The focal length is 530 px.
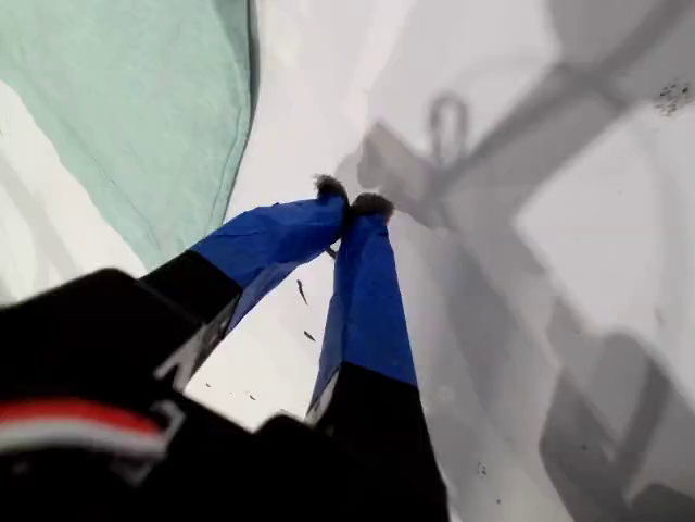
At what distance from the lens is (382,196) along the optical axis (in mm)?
180
